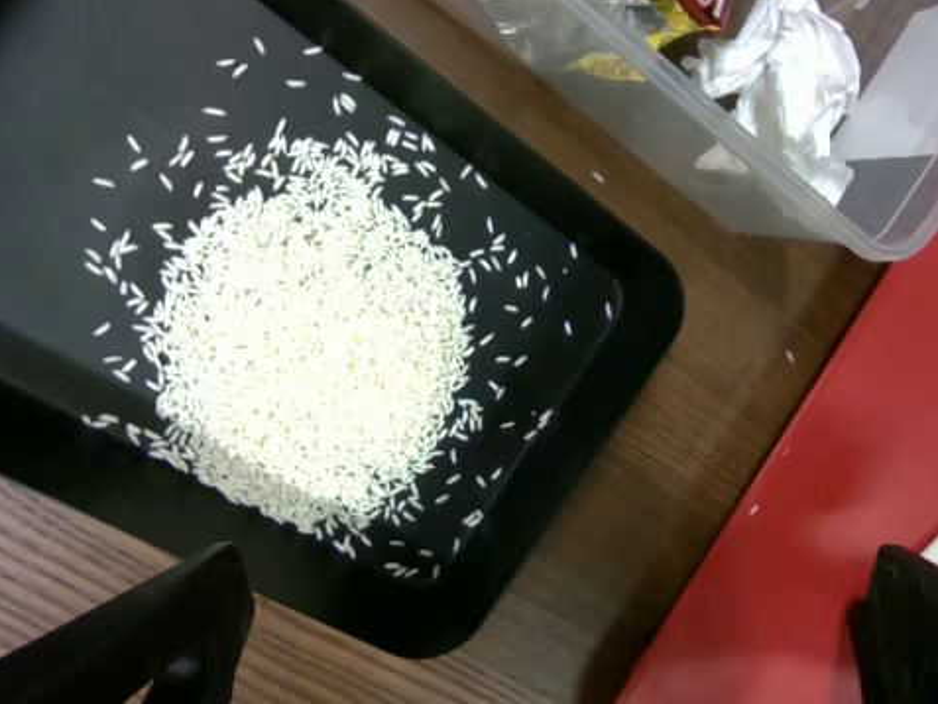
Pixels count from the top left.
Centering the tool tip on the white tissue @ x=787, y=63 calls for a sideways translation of 8.3 centimeters right.
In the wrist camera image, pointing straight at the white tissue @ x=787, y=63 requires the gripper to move up.
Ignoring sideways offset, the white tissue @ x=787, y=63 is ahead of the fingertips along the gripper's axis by 18.9 centimeters.
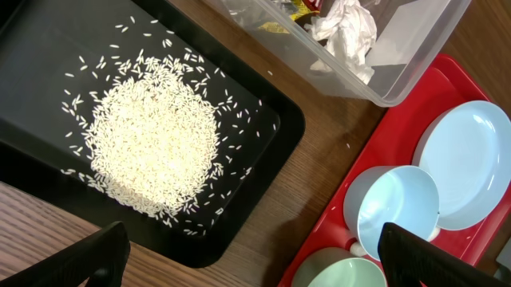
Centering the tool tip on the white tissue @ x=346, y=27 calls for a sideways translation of 8.3 centimeters right.
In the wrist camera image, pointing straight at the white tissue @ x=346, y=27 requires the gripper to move up.
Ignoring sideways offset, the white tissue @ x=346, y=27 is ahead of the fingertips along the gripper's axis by 18.8 centimeters.
